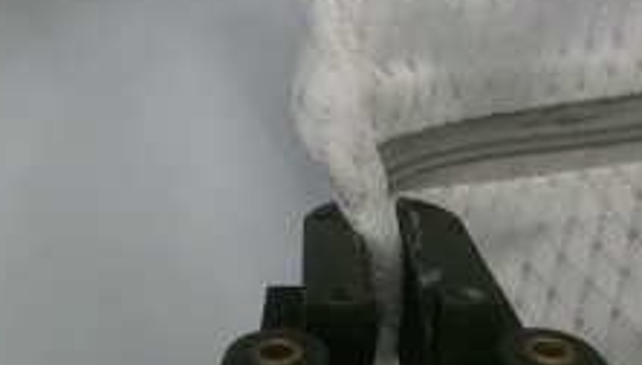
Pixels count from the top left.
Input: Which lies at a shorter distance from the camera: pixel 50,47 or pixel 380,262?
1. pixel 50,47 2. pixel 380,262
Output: 2. pixel 380,262
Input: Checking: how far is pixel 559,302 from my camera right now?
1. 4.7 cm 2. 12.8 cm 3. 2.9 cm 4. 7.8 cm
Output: 2. 12.8 cm
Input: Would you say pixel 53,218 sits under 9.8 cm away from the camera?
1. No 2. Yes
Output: 1. No
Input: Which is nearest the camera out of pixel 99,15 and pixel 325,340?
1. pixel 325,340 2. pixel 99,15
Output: 1. pixel 325,340
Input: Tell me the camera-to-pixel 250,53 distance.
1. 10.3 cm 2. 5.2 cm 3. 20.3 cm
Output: 3. 20.3 cm
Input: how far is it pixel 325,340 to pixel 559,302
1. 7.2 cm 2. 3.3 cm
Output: 1. 7.2 cm
